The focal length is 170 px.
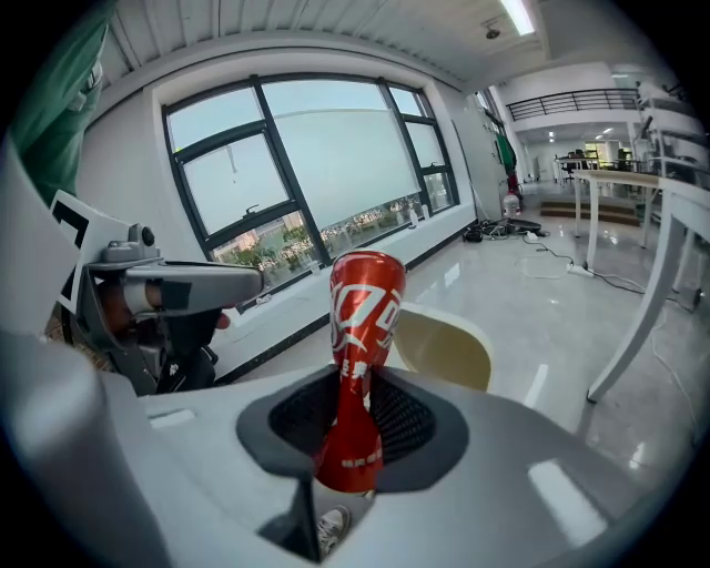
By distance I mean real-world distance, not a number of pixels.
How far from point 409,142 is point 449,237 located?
4.677 ft

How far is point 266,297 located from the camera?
4.403 feet

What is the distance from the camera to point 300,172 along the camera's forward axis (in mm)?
1356

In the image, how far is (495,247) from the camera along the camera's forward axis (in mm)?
1536

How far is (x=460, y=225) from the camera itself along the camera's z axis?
7.305 feet

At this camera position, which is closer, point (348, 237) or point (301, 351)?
point (301, 351)

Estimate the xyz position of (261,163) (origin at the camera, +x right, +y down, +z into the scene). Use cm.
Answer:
(-83.0, -105.0, 116.3)

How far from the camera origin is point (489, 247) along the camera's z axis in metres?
1.583

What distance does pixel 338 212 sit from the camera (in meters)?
1.634

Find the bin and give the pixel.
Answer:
(450, 348)

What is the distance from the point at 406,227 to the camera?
6.697ft

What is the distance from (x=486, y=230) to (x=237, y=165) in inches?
114.41

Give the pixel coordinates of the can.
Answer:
(363,332)

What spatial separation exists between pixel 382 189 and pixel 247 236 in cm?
154.5

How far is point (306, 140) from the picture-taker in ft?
4.289

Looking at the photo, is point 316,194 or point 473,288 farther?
point 316,194

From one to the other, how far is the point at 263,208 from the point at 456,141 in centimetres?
294.6

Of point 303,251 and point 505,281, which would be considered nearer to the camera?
point 505,281

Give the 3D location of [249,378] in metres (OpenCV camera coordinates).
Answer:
(-0.843, 0.753, 1.080)
